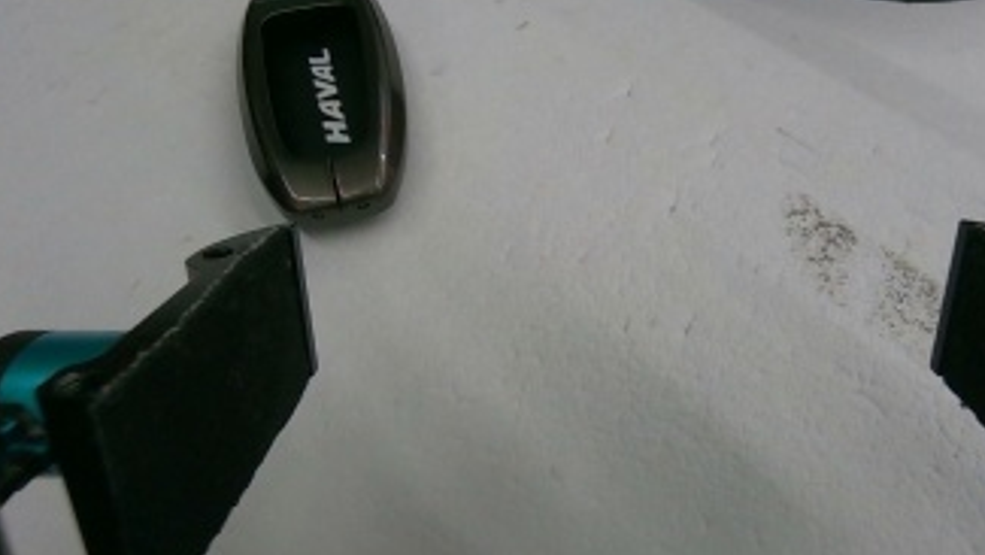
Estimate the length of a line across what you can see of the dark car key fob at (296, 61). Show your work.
True size ~ 3.9 cm
Opposite edges: (243, 72), (391, 42)
Size in pixels = sqrt((391 - 243)**2 + (72 - 42)**2) = 151 px
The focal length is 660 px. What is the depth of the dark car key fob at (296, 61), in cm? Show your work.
Distance from the camera = focal length * true size / size in pixels = 660 * 3.9 / 151 = 17.0 cm
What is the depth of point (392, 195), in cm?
15.6
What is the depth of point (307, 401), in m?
0.133
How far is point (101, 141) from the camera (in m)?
0.173
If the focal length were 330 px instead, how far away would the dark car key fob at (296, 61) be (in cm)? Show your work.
Distance from the camera = focal length * true size / size in pixels = 330 * 3.9 / 151 = 8.5 cm
